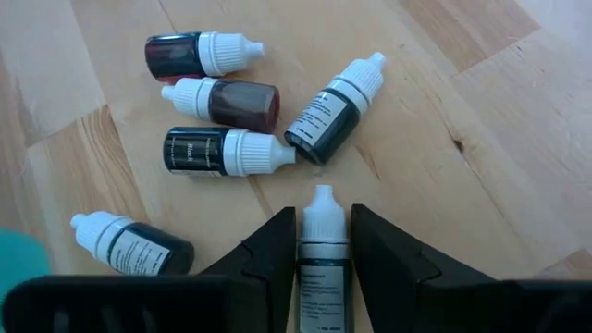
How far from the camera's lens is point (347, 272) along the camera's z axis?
0.325 ft

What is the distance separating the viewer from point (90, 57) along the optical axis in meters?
0.14

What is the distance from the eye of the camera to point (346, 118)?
103 millimetres

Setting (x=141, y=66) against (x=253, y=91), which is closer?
(x=253, y=91)

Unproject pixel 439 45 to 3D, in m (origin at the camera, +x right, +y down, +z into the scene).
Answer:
(0.057, -0.050, 0.120)

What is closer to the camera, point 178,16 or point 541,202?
point 541,202

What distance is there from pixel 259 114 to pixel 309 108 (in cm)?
1.8

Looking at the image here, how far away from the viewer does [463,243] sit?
0.10 meters

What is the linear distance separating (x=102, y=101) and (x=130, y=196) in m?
0.05

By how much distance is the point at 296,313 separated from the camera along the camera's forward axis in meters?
0.10

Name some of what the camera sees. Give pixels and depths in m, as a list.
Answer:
- pale wood-grain counter (462,110): 0.114 m

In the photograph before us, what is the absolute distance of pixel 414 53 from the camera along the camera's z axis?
12.1 cm

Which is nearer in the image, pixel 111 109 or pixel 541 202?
pixel 541 202

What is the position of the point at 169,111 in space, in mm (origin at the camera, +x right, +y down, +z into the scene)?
(-56, -25, 132)

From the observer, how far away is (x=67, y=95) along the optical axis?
141mm

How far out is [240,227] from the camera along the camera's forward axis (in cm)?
11.6

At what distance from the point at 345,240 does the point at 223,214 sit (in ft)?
0.16

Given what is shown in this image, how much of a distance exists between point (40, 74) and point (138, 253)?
11.5 centimetres
